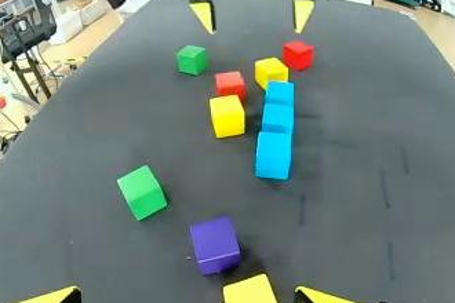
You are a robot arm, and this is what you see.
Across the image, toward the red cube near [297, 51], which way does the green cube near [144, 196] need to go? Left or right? Right
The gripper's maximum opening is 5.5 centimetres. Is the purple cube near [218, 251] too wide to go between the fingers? No
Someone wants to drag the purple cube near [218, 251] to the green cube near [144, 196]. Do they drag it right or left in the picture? Left
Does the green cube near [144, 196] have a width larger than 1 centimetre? Yes
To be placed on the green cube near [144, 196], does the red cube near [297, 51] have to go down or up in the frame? Down
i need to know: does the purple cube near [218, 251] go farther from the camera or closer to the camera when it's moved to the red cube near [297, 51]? Farther
